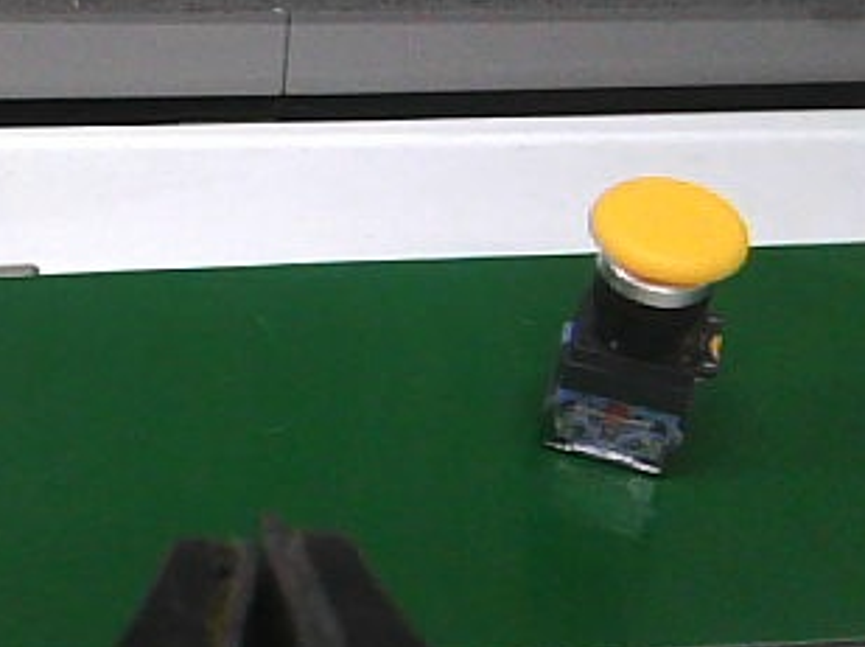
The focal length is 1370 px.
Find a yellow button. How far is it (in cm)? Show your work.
Pixel: (667, 231)
Edges: (590, 216), (744, 247)
Size in the image = √((744 - 590)² + (247 - 216)²) = 157 px
Actual size ≈ 3.7 cm
Depth = focal length × actual size / size in the image = 1370 × 3.7 / 157 = 32.3 cm
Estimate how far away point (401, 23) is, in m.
0.584
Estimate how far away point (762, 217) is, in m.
0.569
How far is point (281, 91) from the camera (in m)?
0.609
